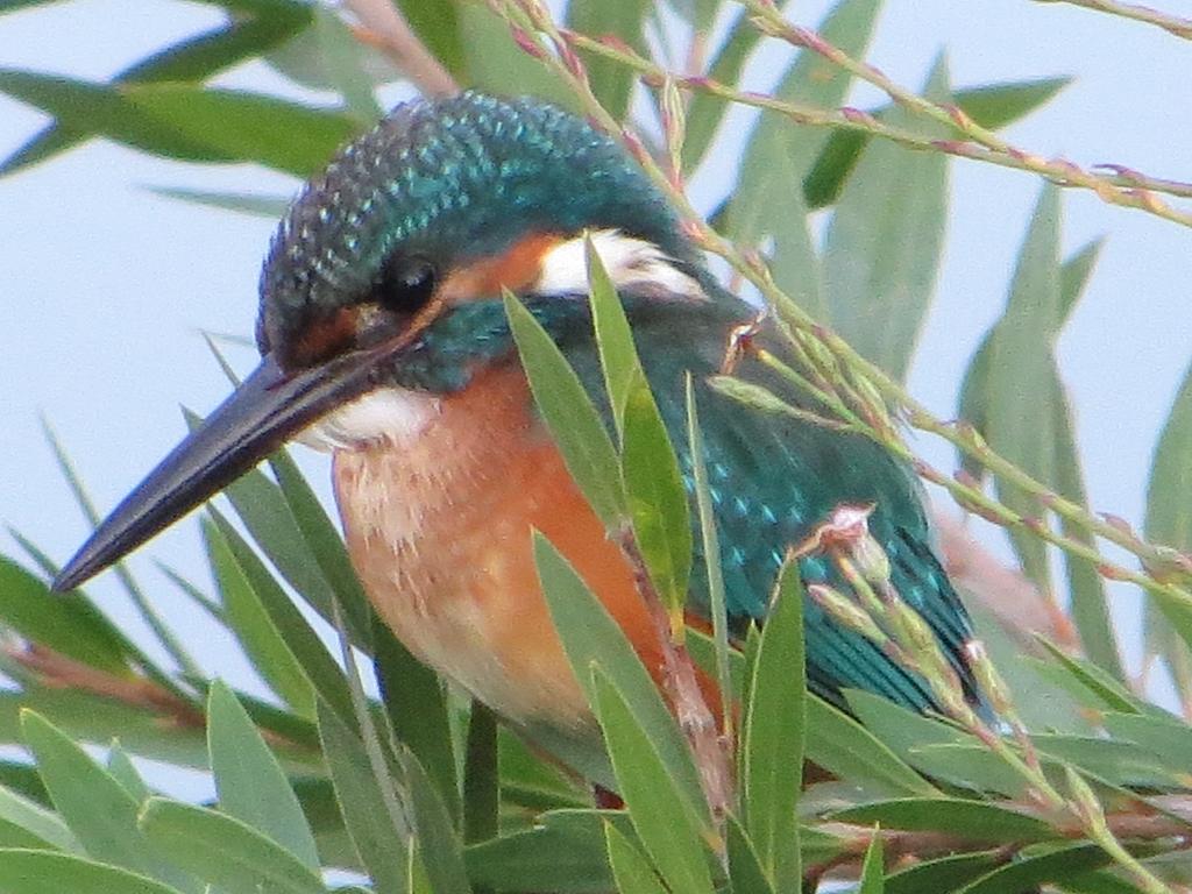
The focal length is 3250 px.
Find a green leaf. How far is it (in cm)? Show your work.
Location: (710, 559)
Edge pixels: (689, 374), (729, 728)
Apparent size = √((729 - 689)² + (728 - 374)²) = 356 px
Physical size ≈ 3.5 cm
Distance from the camera = focal length × physical size / apparent size = 3250 × 3.5 / 356 = 32.0 cm
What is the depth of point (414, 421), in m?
0.460
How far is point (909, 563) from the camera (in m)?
0.458
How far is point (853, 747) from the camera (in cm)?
34.5
